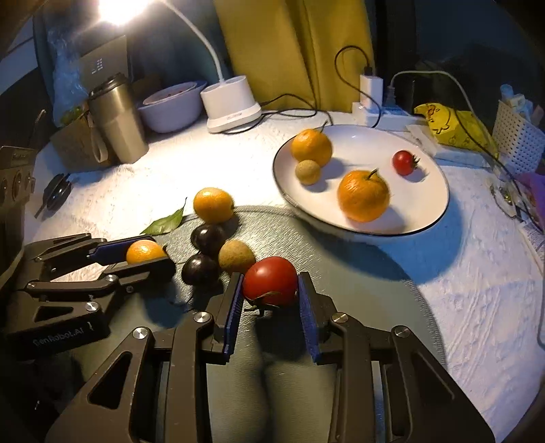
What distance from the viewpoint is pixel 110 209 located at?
0.775 ft

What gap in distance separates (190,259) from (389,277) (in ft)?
0.473

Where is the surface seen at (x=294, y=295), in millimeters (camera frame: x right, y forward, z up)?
(14, 112, -41)

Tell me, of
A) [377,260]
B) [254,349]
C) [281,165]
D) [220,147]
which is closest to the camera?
[254,349]

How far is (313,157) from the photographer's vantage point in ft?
0.642

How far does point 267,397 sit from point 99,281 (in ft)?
0.387

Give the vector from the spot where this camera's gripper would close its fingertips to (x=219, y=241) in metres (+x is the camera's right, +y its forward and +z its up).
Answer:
(-0.039, 0.025, 0.022)

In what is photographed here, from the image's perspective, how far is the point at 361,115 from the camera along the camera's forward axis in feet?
0.944

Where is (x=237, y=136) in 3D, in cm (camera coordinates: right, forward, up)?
(-5.2, 31.4, 13.8)

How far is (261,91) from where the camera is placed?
35.6 centimetres

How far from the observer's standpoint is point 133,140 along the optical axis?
0.295m

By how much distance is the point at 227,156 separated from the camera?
0.273 meters

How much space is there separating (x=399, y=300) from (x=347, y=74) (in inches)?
13.71

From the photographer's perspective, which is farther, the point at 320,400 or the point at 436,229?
the point at 436,229

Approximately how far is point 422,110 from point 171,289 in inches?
15.78

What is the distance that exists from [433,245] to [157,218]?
0.277m

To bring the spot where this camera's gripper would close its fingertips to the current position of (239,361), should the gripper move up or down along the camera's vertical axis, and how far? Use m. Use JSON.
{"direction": "down", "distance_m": 0.050}

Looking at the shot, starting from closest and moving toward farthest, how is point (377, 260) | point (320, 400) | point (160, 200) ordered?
1. point (320, 400)
2. point (377, 260)
3. point (160, 200)

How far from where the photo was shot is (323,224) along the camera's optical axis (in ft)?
0.465

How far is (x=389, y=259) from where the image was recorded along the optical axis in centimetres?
14.1

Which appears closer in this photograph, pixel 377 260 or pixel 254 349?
pixel 254 349

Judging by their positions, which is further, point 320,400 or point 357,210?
point 357,210

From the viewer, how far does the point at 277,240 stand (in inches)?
6.65

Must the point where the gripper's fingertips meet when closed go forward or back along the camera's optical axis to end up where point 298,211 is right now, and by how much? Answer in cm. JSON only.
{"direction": "forward", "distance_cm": 2.5}

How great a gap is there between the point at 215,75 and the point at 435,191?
1.321 feet

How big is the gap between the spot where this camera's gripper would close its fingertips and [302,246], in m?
0.044

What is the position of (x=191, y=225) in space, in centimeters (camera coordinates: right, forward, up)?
(-7.6, 19.4, -0.2)
